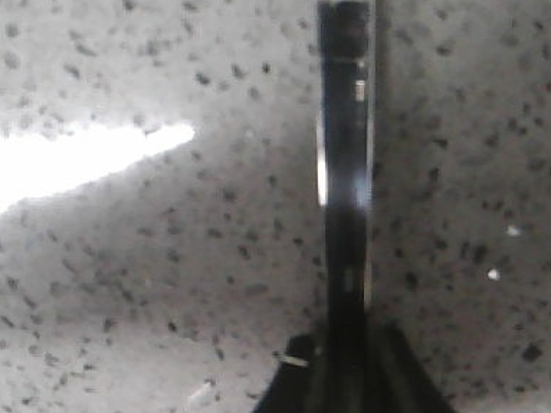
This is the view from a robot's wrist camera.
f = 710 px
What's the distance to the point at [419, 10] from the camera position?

approx. 10.5 centimeters

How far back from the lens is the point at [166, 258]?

approx. 12.0 centimeters

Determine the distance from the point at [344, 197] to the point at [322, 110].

approx. 1.5 centimeters

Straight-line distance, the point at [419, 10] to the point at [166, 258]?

approx. 5.7 centimeters

